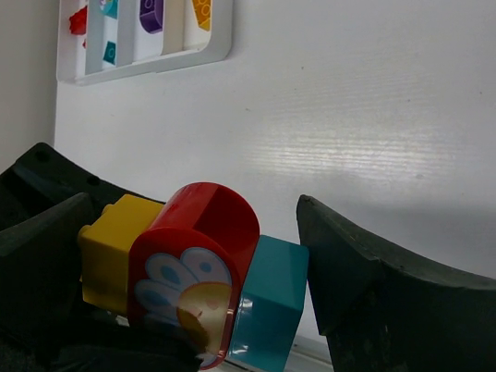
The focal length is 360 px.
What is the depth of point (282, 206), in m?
0.39
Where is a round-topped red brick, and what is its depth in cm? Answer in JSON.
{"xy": [200, 259], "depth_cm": 10.8}
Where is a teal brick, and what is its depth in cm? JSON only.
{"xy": [272, 308], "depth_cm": 10.7}
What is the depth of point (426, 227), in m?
0.30
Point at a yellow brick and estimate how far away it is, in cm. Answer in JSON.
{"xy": [113, 253], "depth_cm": 12.0}
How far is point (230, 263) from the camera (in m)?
0.11
